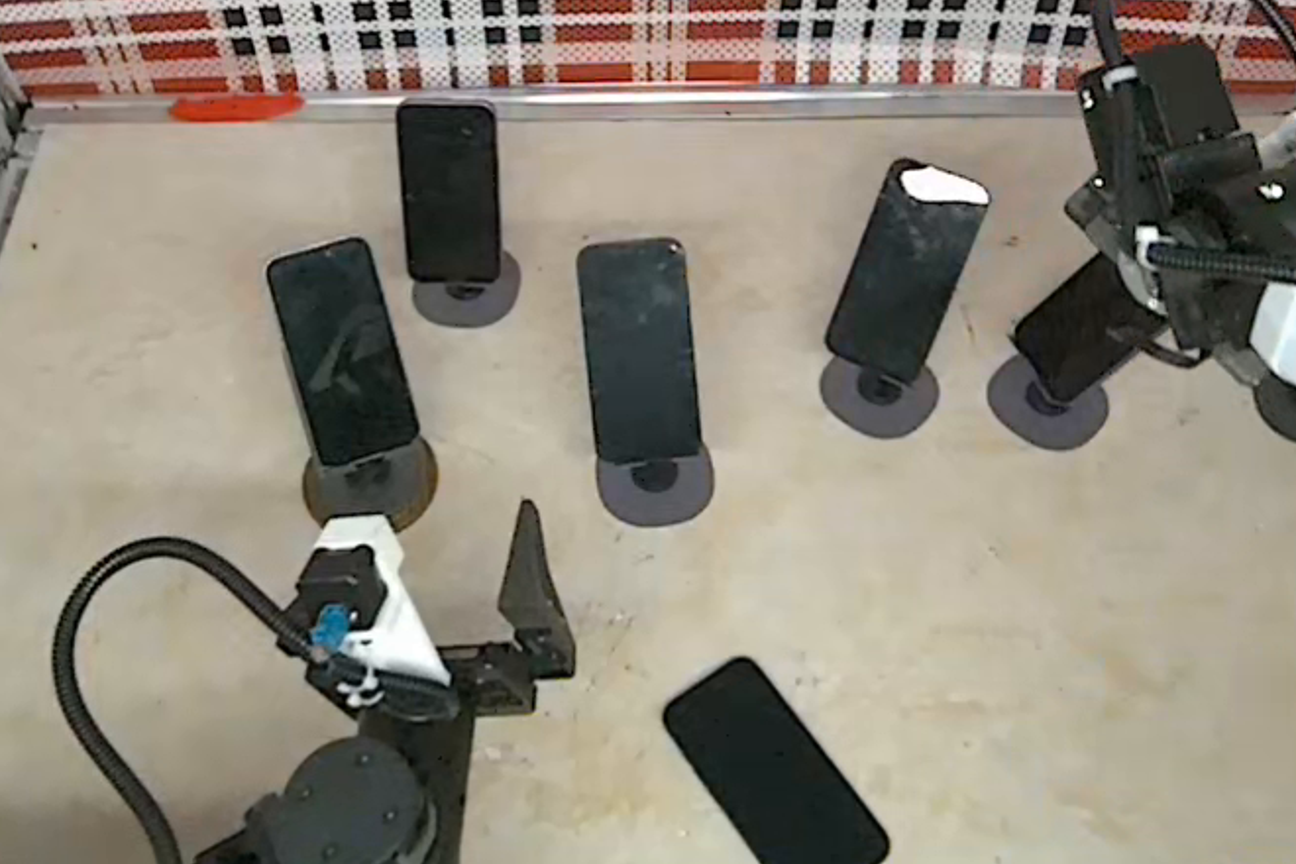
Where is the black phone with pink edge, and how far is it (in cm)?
(914, 252), 97.0 cm
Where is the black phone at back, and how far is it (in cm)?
(450, 156), 101.1 cm
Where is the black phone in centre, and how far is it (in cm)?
(641, 364), 93.8 cm
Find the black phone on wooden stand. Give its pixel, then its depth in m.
(354, 391), 0.925 m
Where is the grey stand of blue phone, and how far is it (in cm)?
(1027, 411), 103.4 cm
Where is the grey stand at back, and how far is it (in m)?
(462, 301), 1.105 m
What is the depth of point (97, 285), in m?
1.119
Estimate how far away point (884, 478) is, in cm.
101.7
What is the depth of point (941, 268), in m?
0.972
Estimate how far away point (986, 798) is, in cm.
86.7
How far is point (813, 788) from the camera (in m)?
0.868
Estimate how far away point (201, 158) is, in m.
1.218
